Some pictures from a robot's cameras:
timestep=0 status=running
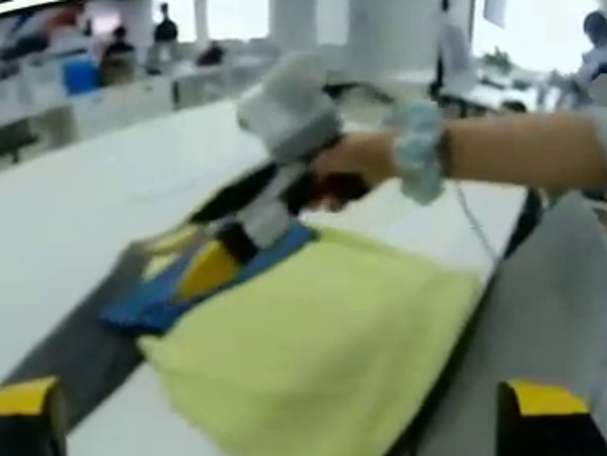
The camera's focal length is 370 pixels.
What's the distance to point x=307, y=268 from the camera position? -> 49.4 cm
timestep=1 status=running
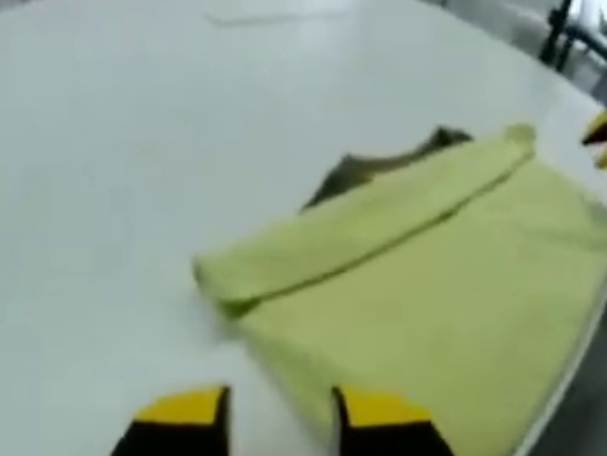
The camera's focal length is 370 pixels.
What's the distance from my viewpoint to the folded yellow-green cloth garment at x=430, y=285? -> 20.2 cm
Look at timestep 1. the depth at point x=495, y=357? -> 17.1 cm
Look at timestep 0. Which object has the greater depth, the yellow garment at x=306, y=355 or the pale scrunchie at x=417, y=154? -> The yellow garment
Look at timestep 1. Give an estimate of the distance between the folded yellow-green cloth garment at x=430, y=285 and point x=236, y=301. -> 10.8 cm
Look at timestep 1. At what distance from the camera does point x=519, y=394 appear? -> 16.0 cm
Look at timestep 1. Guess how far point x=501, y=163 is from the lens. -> 30.9 cm
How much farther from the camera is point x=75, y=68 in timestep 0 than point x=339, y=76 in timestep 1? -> 166.6 cm
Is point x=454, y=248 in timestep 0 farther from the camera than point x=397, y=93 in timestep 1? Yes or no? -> Yes
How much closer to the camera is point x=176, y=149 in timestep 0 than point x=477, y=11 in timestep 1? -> 266.2 cm
